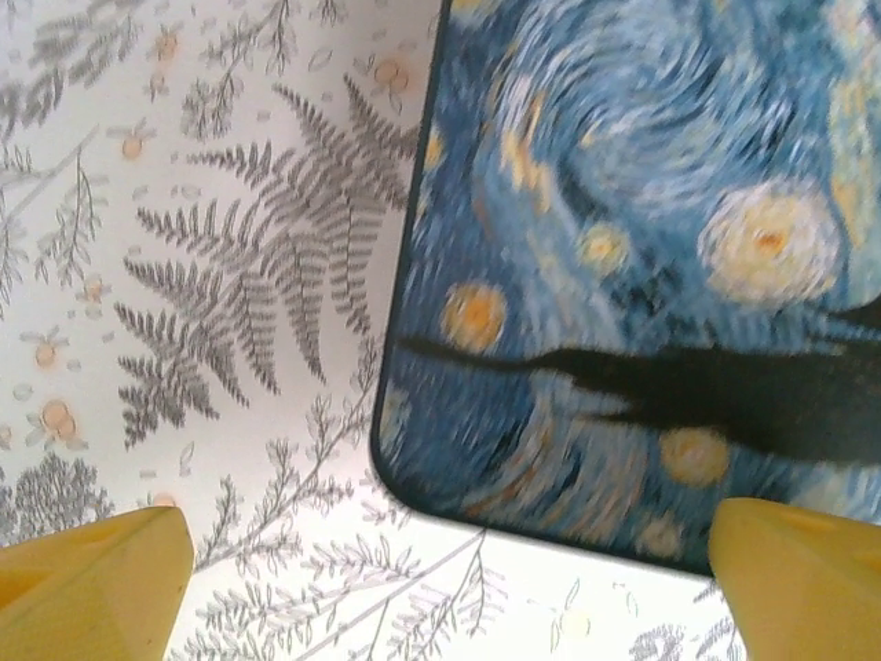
1. Compute the distance from the fingertips to the Starry Night-printed box at (635, 331). Use a full sentence.
From the end effector fingertips to the Starry Night-printed box at (635, 331) it is 4.8 centimetres.
